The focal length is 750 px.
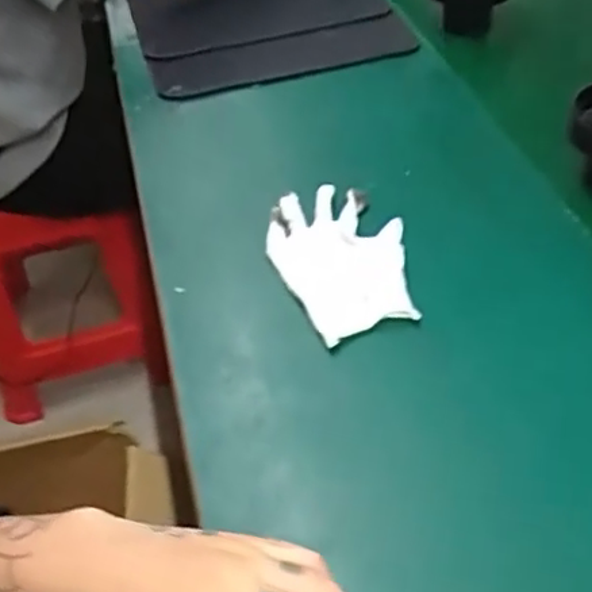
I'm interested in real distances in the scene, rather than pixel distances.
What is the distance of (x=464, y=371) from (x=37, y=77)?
2.187 ft

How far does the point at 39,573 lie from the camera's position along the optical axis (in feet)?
1.179

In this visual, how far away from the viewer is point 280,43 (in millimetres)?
848

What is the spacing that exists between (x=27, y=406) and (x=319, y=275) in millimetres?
941

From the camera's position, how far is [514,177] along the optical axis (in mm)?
654

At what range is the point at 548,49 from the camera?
2.939ft

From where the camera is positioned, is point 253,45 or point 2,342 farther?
point 2,342

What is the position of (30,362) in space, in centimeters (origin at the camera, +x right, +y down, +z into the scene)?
(-45.1, 11.4, 127.2)

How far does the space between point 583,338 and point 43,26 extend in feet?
2.243

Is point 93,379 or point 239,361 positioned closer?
point 239,361

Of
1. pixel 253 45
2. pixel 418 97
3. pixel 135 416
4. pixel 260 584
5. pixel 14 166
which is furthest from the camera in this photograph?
pixel 135 416

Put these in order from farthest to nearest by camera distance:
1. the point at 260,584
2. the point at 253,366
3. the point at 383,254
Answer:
the point at 383,254 → the point at 253,366 → the point at 260,584

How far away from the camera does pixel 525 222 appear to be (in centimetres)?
62.7

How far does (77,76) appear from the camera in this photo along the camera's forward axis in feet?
3.293

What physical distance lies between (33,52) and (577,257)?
663 millimetres

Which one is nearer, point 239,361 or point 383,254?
point 239,361

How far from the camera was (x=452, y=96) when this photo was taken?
74.3cm

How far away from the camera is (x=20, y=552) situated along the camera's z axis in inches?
14.55

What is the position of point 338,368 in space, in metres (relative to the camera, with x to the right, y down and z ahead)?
(0.030, 0.051, 0.536)

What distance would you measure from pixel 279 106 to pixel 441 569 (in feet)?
1.591

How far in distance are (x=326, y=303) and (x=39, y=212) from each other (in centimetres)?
68.5

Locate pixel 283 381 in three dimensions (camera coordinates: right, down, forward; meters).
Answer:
(-0.009, 0.060, 0.529)

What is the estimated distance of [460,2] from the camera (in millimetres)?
811
